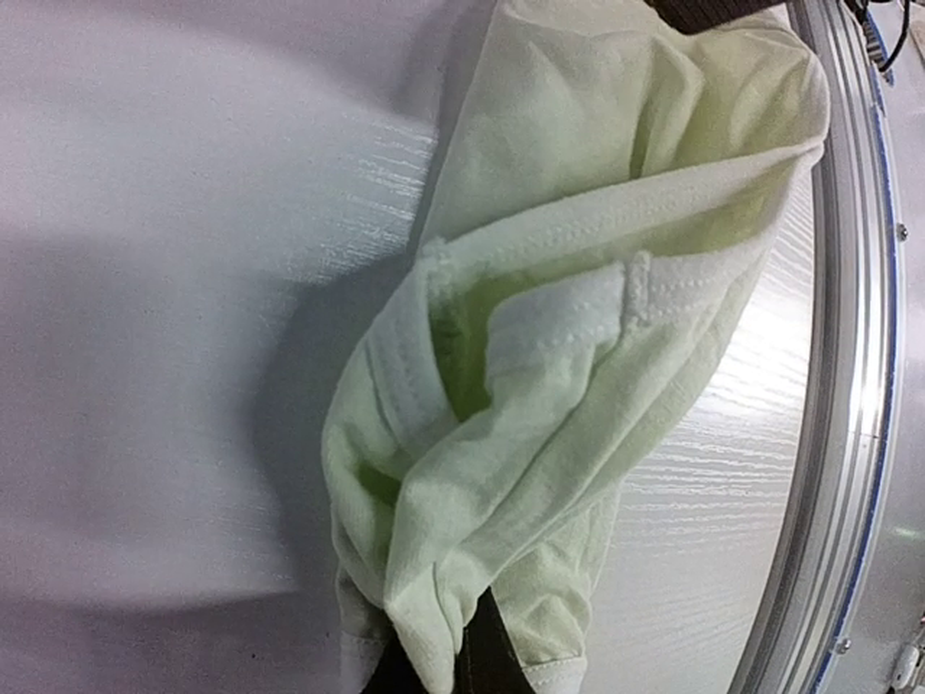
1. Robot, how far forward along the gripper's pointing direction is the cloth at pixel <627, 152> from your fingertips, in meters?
0.056 m
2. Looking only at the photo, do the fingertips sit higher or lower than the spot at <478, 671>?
Higher
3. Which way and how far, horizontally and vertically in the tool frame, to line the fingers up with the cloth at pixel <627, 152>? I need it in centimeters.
Right 4.4 cm, up 8.2 cm
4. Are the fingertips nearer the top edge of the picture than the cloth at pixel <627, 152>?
No
